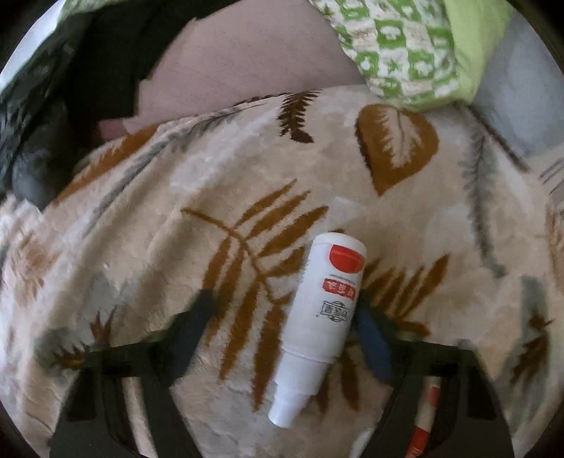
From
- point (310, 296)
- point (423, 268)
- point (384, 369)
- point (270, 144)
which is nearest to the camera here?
point (384, 369)

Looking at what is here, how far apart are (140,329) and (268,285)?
0.09 metres

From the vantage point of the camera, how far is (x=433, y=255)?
12.0 centimetres

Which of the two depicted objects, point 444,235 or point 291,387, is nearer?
point 291,387

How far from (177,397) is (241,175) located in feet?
0.52

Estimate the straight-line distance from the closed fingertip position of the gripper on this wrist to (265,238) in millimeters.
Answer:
34

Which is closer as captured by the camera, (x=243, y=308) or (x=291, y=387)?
(x=291, y=387)

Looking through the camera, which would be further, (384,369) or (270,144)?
(270,144)

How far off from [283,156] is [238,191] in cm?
5.0

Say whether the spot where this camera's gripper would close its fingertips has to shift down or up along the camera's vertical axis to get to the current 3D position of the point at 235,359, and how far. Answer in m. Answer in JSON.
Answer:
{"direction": "down", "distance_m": 0.031}

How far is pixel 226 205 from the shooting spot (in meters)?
0.15

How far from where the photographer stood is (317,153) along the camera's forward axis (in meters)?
0.17

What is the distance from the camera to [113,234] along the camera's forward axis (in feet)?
0.45

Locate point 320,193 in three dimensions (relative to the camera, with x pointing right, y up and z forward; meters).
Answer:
(0.028, 0.029, 0.150)

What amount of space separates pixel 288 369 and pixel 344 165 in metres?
0.15

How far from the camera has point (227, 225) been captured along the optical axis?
0.14 metres

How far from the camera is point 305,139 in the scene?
184 mm

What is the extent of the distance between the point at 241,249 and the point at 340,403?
107mm

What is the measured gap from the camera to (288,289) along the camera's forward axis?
11.8 cm

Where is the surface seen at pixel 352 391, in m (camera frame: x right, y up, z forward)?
(0.037, -0.082, 0.087)

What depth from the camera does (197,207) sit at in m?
0.14

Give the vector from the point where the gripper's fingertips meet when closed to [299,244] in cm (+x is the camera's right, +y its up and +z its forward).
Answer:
(1.1, 2.9, 0.0)

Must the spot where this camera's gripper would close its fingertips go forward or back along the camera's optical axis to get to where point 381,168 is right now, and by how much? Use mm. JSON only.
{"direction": "forward", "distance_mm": 31}

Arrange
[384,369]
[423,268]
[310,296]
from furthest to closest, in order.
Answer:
[423,268]
[310,296]
[384,369]

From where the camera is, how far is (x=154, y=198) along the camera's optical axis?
0.16 m

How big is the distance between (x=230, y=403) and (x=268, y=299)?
6.4 centimetres

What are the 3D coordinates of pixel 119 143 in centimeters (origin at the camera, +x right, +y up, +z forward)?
(-21.3, 12.0, 20.7)
